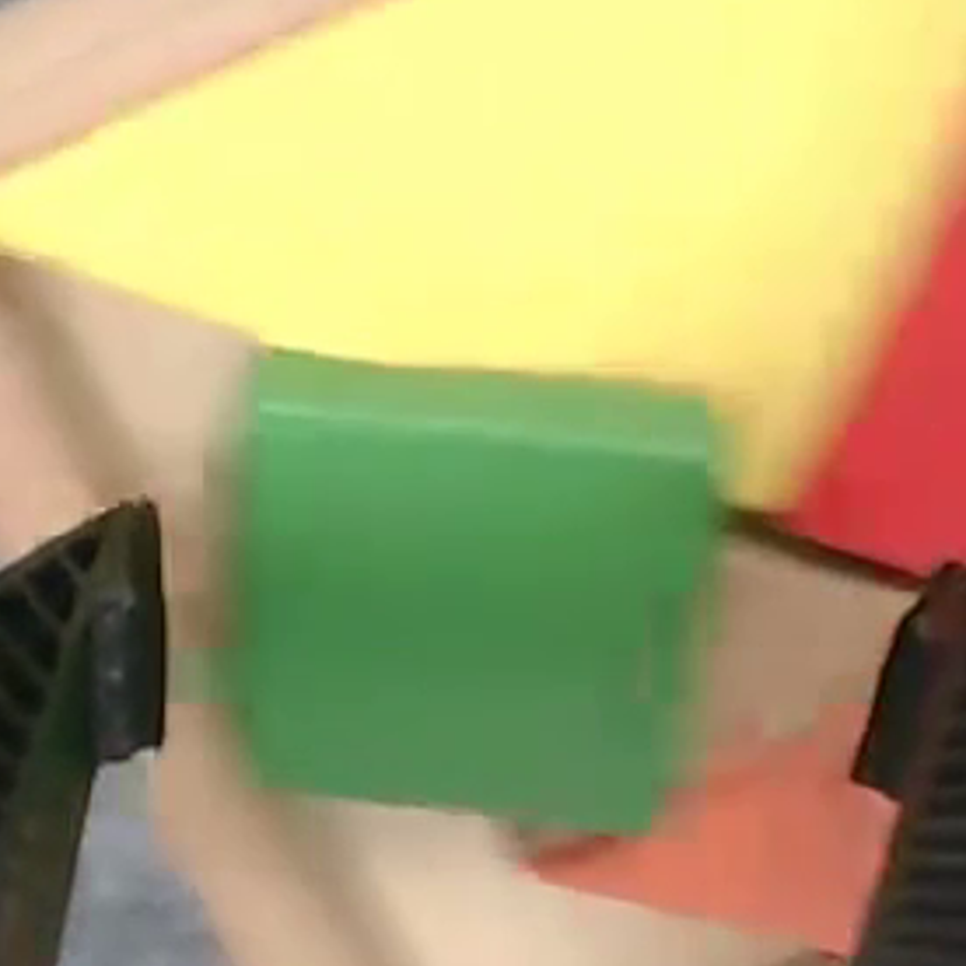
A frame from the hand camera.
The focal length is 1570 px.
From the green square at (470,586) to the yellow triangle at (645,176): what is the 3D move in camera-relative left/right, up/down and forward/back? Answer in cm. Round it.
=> right: 1, up: 3, back: 0
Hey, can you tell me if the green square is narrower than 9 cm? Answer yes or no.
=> yes
